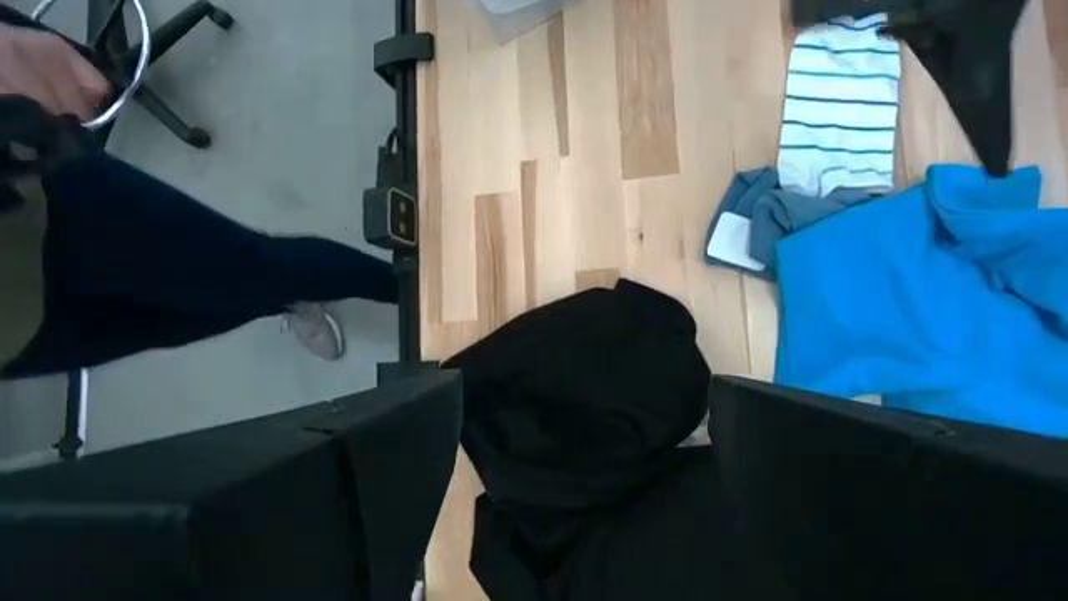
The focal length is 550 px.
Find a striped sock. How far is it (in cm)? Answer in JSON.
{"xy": [840, 109], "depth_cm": 41.4}
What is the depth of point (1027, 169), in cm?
37.2
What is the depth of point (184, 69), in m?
1.673
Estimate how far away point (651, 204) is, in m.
0.449
